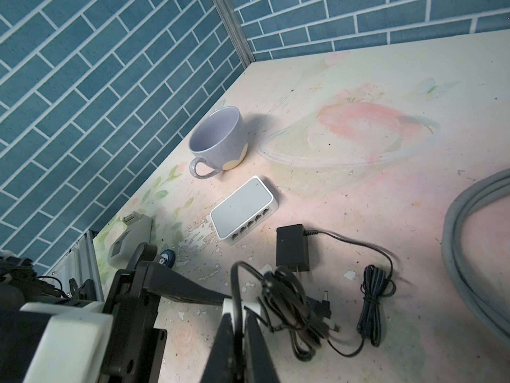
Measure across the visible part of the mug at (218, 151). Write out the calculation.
Real size: about 12.3 cm
Opposite edges: (205, 118), (226, 170)
Size in pixels = sqrt((226 - 205)^2 + (170 - 118)^2) = 56 px
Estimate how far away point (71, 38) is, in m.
0.494
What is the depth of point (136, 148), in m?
0.655
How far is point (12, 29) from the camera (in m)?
0.441
